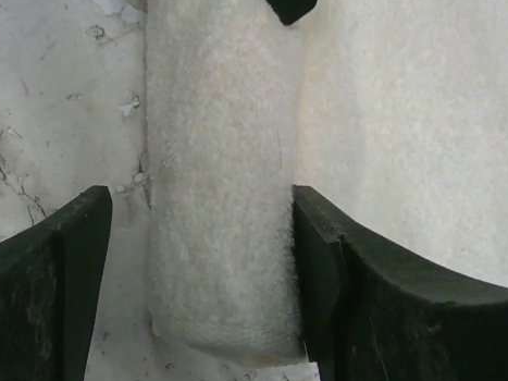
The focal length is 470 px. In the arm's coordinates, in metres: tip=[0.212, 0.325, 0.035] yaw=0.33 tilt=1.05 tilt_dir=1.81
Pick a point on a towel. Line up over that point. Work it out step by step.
Towel: pixel (469, 78)
Where the gripper would land: (199, 195)
Error right in the picture ≈ 0.116 m
Error up in the picture ≈ 0.048 m
Picture right, in the arm's axes = (cos(yaw), sin(yaw)) = (cos(0.33), sin(0.33)) = (0.946, 0.324)
Picture up, in the arm's axes = (-sin(yaw), cos(yaw)) = (-0.324, 0.946)
Move = error right · picture right + error up · picture up = 0.116 · (0.946, 0.324) + 0.048 · (-0.324, 0.946) = (0.094, 0.083) m
New position = tip + move = (0.212, 0.325) + (0.094, 0.083) = (0.306, 0.408) m
Distance to move = √(0.094² + 0.083²) = 0.125 m
Lined up already (within 0.02 m)? 0.125 ≥ 0.02, so no
